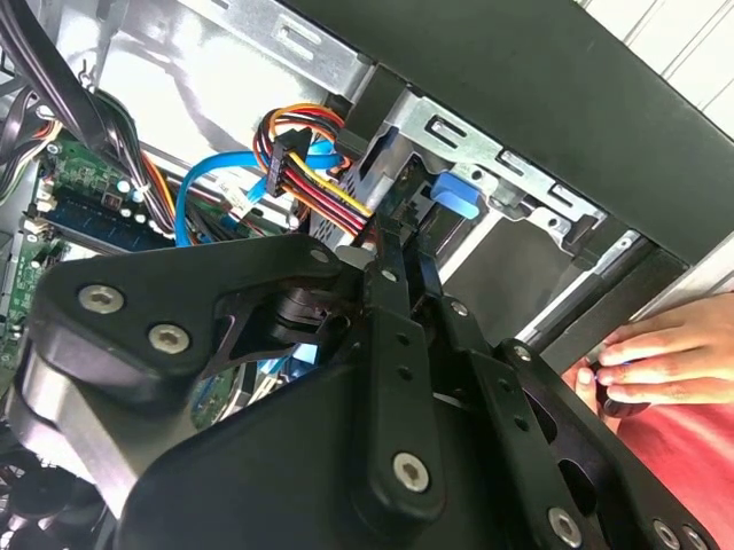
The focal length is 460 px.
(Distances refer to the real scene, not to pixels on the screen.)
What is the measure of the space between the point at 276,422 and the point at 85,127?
156 millimetres

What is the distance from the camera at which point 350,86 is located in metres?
0.121

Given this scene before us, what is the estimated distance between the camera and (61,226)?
27.5 cm

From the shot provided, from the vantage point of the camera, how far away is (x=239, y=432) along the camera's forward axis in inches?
2.64

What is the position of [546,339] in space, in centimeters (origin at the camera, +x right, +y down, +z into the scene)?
(7.2, 2.7, 17.9)

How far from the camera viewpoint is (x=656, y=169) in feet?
0.445

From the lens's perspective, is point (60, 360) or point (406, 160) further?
point (406, 160)

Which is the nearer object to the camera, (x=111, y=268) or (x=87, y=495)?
(x=111, y=268)

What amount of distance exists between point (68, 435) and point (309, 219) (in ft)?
0.585

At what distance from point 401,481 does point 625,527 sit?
0.050 meters

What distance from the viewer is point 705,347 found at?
372 mm

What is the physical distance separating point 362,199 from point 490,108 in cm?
6.3

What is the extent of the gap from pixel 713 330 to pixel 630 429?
1.101 feet

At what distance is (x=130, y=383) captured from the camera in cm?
6.9

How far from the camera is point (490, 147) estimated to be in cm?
13.2

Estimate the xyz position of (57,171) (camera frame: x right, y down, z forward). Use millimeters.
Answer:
(-192, -63, 281)

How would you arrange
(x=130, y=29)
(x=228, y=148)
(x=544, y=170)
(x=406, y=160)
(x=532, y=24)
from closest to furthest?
(x=532, y=24)
(x=544, y=170)
(x=406, y=160)
(x=130, y=29)
(x=228, y=148)

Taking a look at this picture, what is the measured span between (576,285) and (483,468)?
0.358 feet

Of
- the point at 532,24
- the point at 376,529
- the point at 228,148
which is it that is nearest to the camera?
the point at 376,529

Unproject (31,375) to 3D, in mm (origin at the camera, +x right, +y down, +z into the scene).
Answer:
(-54, 17, 73)

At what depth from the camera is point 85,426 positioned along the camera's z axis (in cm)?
7.0

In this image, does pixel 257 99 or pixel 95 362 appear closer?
pixel 95 362

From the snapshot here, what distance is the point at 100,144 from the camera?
205 mm
